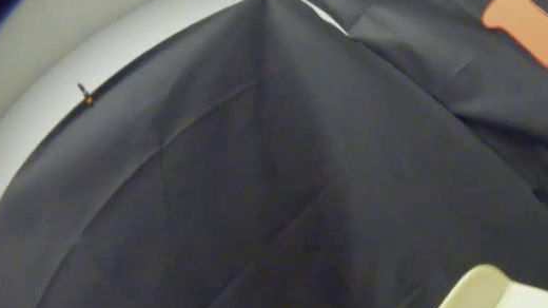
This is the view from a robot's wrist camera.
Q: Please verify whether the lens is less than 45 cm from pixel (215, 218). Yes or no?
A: No
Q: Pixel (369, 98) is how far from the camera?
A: Around 96.8 cm
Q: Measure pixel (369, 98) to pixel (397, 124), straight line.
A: Around 13.2 cm
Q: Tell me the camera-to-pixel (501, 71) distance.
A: Around 71.1 cm
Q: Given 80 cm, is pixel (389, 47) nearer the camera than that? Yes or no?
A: No
